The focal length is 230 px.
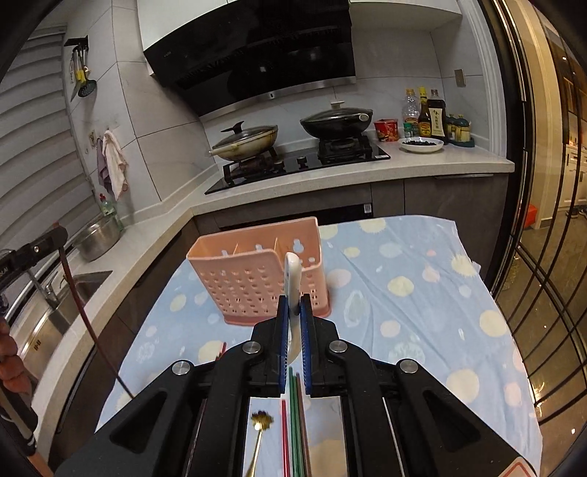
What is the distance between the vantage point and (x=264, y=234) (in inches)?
12.91

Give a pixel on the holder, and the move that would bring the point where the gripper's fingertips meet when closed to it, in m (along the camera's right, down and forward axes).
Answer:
(254, 282), offset (-0.056, 0.011, 0.171)

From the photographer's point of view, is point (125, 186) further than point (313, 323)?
Yes

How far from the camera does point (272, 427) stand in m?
0.211

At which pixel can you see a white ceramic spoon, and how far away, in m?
(293, 273), 0.099 m

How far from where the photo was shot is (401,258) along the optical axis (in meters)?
0.404

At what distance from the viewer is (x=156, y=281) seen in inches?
24.24

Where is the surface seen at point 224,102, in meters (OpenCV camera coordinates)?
(-0.378, -0.777, 1.003)

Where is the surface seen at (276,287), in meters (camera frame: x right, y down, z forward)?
(-0.026, 0.054, 0.303)

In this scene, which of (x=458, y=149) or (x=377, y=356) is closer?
(x=377, y=356)

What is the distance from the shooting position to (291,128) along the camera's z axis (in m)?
1.140

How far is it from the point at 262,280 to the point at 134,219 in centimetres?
94.0

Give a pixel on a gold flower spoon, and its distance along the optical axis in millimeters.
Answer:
[260, 421], 214 millimeters

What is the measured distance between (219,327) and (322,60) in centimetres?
113.8

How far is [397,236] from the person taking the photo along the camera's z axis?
46.0cm

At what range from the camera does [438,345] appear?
0.799 feet

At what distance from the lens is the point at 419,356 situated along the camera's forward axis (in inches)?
9.50

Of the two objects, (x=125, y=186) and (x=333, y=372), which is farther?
(x=125, y=186)

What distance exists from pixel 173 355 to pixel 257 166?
2.822 ft

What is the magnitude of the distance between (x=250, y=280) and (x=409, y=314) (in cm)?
23.9
